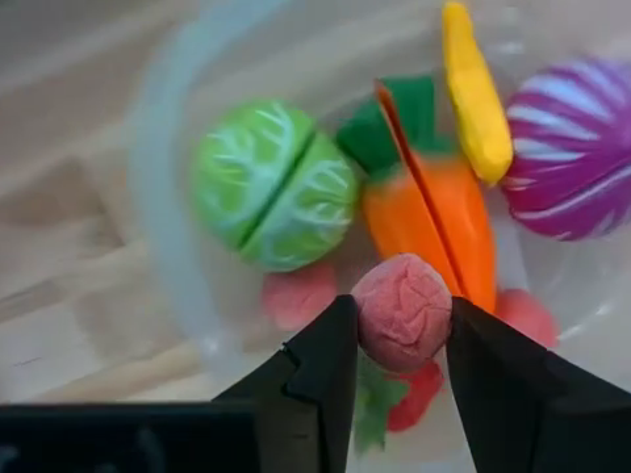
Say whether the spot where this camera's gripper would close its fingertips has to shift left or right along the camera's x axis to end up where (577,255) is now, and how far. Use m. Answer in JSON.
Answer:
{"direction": "right", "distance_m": 0.087}

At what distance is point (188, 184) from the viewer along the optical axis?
0.569 ft

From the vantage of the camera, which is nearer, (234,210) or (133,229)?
(234,210)

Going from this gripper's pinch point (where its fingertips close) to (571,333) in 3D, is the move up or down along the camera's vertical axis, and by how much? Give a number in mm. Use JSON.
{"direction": "down", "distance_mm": 22}

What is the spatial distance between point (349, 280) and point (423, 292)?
3.05 inches

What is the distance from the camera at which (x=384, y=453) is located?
0.625 ft

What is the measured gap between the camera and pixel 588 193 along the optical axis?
111 millimetres

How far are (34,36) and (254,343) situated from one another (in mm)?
143

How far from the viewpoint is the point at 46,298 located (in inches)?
7.39

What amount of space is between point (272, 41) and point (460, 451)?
0.192 m

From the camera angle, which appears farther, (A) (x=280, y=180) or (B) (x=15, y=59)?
(B) (x=15, y=59)

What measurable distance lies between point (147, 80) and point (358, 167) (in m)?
0.092

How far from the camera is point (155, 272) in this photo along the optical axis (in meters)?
0.182

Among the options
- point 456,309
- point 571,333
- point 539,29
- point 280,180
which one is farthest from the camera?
point 571,333

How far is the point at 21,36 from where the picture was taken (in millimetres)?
168

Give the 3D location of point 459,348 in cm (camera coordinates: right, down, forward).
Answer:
(3.0, 2.4, 8.6)

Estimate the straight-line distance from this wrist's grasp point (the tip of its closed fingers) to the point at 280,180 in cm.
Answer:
5.0

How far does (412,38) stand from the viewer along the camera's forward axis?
15.5cm

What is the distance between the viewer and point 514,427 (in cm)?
6.2

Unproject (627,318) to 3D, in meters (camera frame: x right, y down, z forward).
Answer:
(0.135, 0.036, 0.169)

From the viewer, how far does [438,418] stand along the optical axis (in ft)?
0.607

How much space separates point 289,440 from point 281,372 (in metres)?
0.024

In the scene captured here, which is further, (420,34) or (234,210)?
(420,34)

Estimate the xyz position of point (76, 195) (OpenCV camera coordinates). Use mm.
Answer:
(-93, -16, 178)

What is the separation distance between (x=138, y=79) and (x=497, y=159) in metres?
0.134

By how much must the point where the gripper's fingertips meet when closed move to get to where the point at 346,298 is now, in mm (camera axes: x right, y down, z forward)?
(-14, -5, -6)

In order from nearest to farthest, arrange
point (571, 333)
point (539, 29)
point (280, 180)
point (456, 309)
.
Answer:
point (456, 309), point (280, 180), point (539, 29), point (571, 333)
